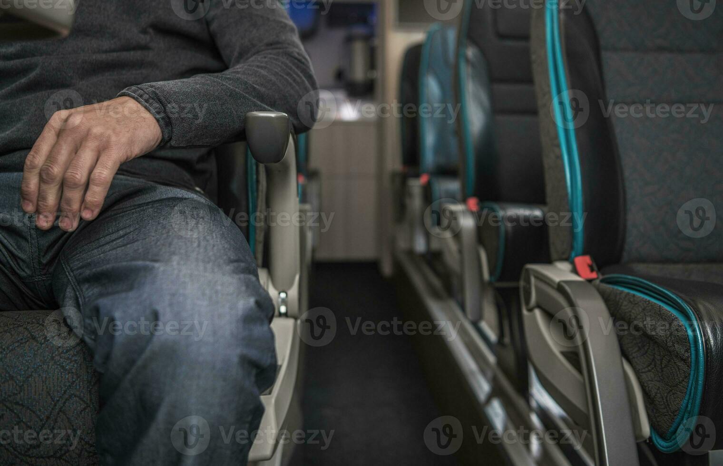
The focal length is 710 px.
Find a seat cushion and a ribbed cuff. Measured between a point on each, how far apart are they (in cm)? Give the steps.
Seat cushion: pixel (512, 237), depth ≈ 147.8 cm
Ribbed cuff: pixel (151, 111), depth ≈ 82.2 cm
Difference in the image plane ≈ 57.4 cm
Depth difference = 147.8 - 82.2 = 65.6 cm
Straight-line distance = √(difference in the image plane² + depth difference²) = √(57.4² + 65.6²) = 87.2 cm
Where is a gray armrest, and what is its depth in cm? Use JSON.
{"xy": [279, 203], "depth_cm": 98.5}
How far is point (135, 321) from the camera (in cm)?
71.0
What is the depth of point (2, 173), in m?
0.938
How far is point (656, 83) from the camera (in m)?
1.224
